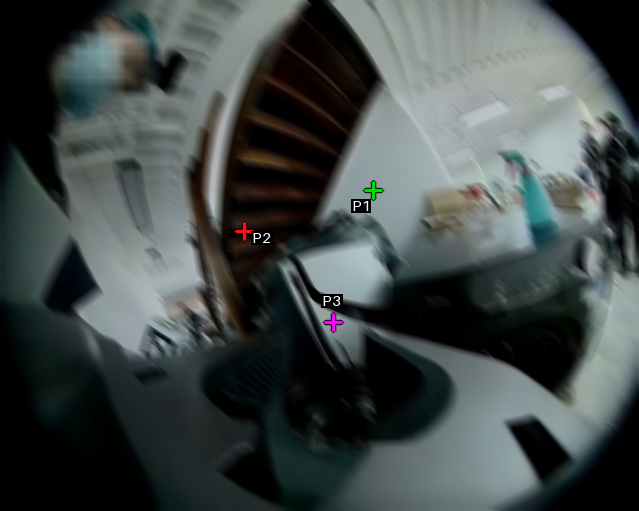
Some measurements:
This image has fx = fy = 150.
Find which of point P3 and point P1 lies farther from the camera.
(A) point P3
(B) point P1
(B) point P1
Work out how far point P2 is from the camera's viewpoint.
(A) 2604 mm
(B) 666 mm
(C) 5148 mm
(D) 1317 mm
(D) 1317 mm
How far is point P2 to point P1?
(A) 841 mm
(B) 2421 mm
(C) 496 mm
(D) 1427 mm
(D) 1427 mm
